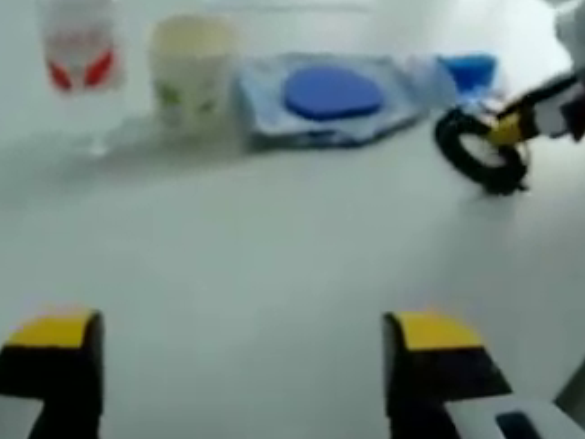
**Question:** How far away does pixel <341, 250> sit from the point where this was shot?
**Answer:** Roughly 25.0 centimetres.

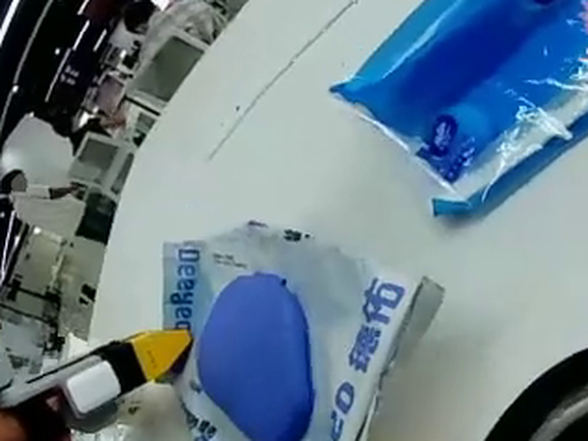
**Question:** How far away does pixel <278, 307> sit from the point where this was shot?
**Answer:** Roughly 16.5 centimetres.

